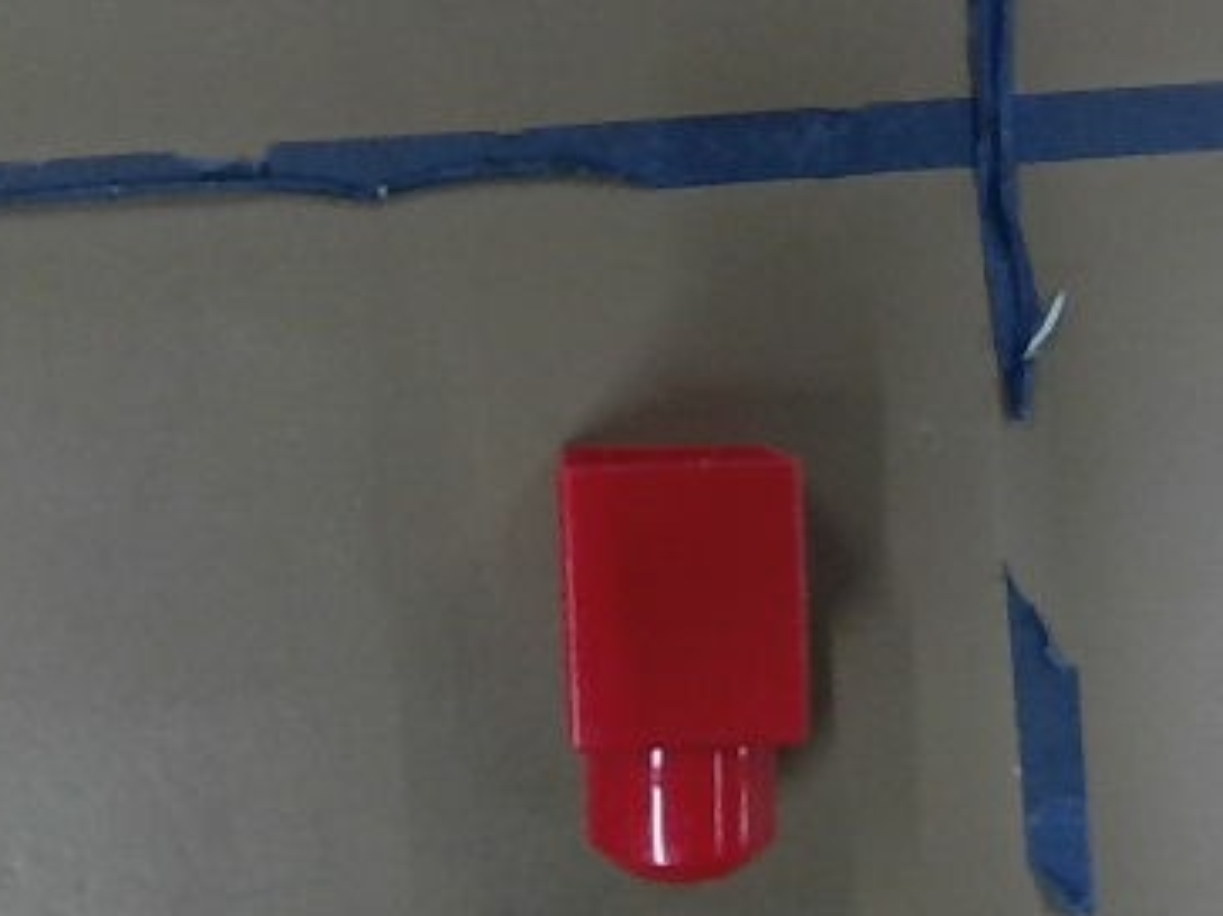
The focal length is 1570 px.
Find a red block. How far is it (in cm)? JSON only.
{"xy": [685, 543], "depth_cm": 20.0}
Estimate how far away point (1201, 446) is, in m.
0.24
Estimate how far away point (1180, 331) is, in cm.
23.9
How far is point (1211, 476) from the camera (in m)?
0.24
